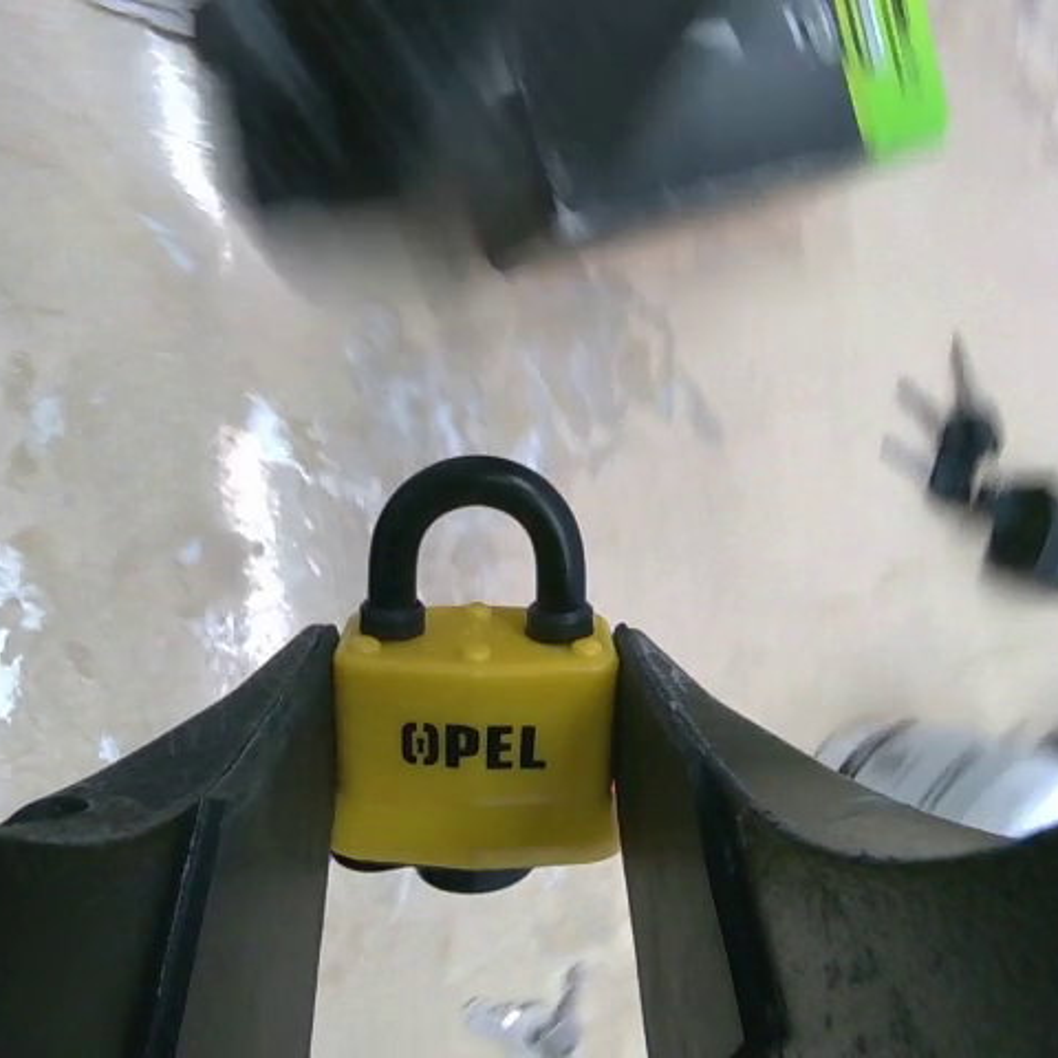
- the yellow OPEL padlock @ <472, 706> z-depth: 5 inches.
